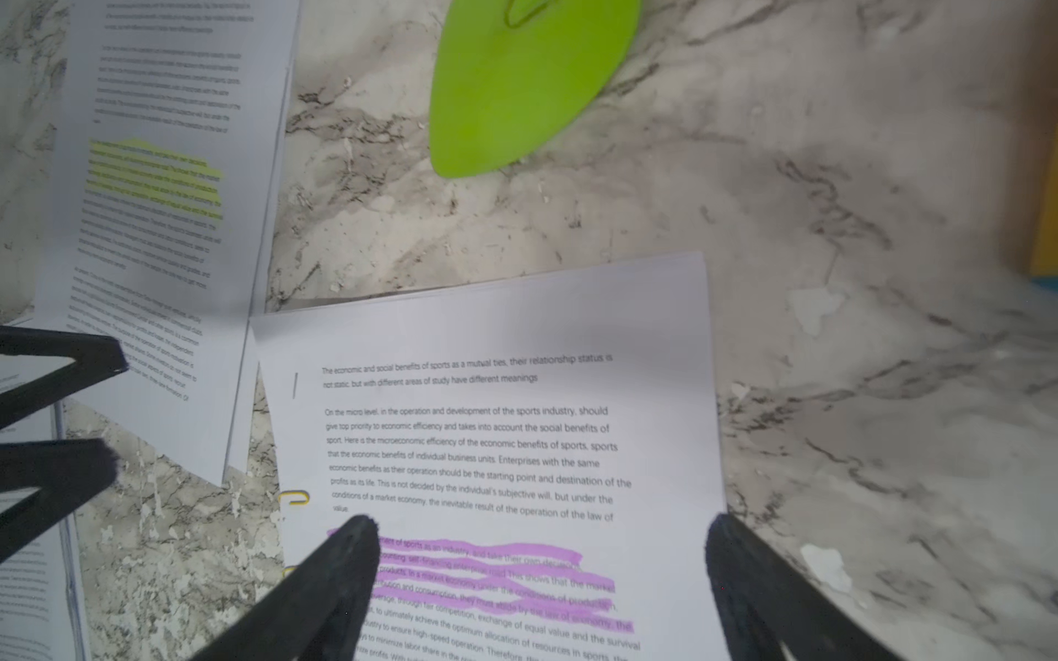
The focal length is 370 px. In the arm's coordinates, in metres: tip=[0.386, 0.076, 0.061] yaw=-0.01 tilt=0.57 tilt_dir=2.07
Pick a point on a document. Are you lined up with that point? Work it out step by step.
Document: pixel (501, 416)
Where the gripper would land: (572, 472)
Offset right in the image ≈ -0.030 m
Offset up in the image ≈ 0.019 m
Image right, in the arm's axes = (cos(yaw), sin(yaw)) = (cos(-0.01), sin(-0.01)) = (1.000, -0.010)
Image up, in the arm's axes = (-sin(yaw), cos(yaw)) = (0.010, 1.000)
Move = offset right × image right + offset up × image up = -0.030 × (1.000, -0.010) + 0.019 × (0.010, 1.000) = (-0.030, 0.019) m
Target = tip + move = (0.386, 0.076) + (-0.030, 0.019) = (0.356, 0.095) m
Distance to move = √((-0.030)² + 0.019²) = 0.036 m
Lined up (within 0.02 m)? 0.036 ≥ 0.02, so no
